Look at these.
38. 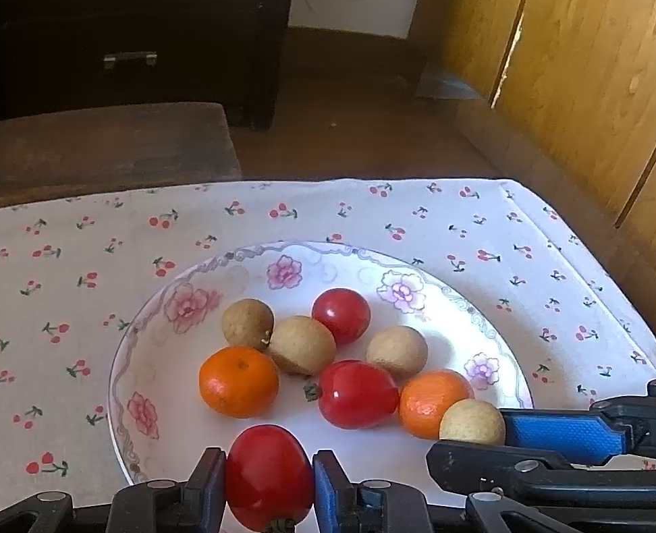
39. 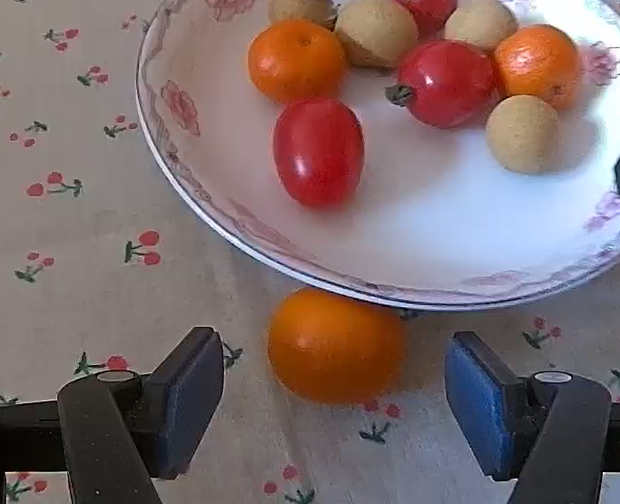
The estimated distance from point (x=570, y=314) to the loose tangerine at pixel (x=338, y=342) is 9 centimeters.
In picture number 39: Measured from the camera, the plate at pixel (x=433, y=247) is 21 centimeters away.
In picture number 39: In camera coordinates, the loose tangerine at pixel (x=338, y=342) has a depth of 15 centimeters.
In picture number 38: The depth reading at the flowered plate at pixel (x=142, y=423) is 18 centimeters.
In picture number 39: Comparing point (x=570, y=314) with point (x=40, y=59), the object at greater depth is point (x=40, y=59).
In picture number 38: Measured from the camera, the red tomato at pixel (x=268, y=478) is 13 centimeters away.
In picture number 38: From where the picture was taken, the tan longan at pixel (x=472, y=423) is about 17 centimeters away.
